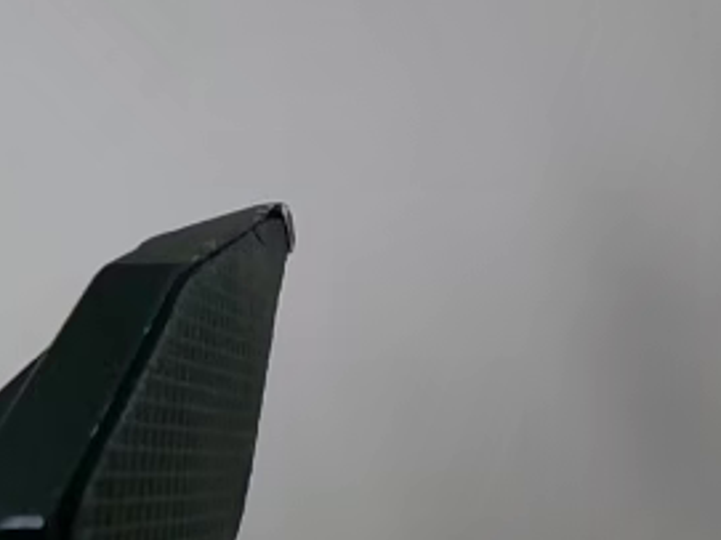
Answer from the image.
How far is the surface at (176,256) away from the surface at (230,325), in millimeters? 9 mm
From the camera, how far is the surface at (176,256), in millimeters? 84 mm
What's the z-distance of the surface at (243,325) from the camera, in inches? 3.8 in
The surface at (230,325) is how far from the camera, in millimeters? 90 mm
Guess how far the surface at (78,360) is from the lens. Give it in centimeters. 7.3 cm
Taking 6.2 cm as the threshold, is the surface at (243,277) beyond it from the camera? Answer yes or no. yes
